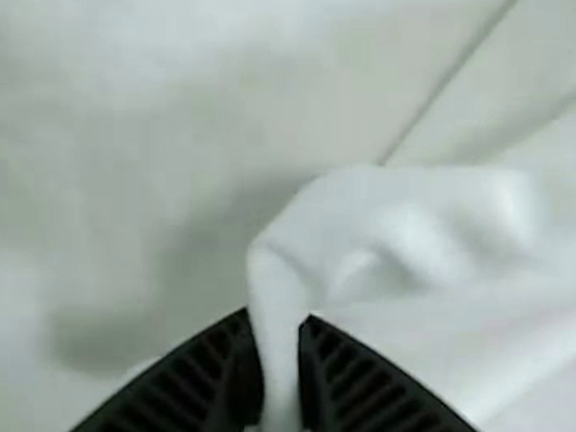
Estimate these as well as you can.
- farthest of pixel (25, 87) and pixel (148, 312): pixel (148, 312)
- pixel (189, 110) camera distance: 12.4 centimetres
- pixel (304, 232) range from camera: 13.4 centimetres
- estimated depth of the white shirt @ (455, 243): 13.5 centimetres
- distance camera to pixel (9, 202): 13.2 centimetres
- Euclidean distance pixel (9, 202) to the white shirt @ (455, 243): 8.0 centimetres
